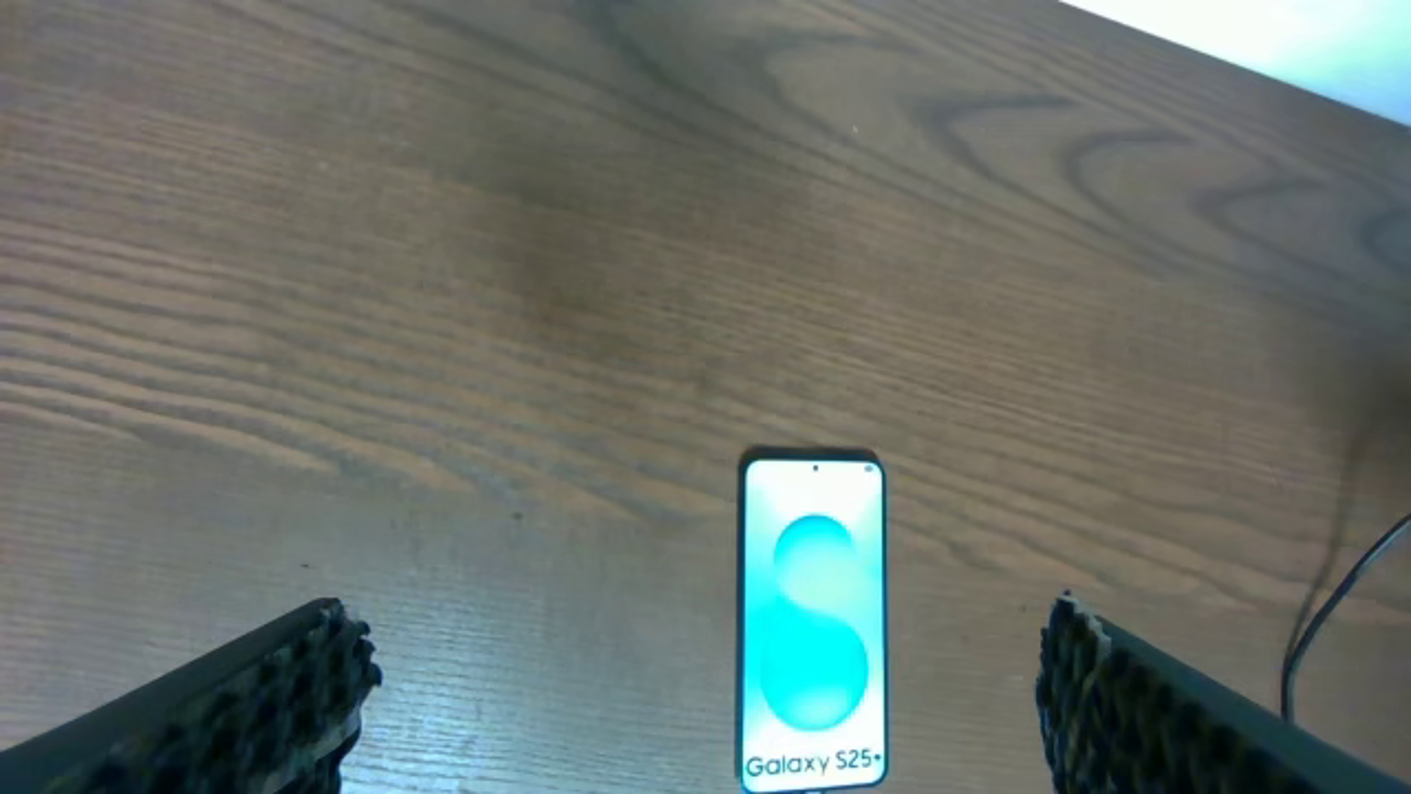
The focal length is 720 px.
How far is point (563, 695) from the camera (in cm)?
32.2
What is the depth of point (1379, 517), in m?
0.454
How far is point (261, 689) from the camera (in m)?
0.077
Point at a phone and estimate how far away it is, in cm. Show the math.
Position in the image: (810, 642)
Edges: (737, 619), (887, 619)
Size in pixels = 887 − 737 = 150 px
True size ≈ 7.6 cm
Depth = focal length × true size ÷ size in pixels = 720 × 7.6 ÷ 150 = 36.5 cm
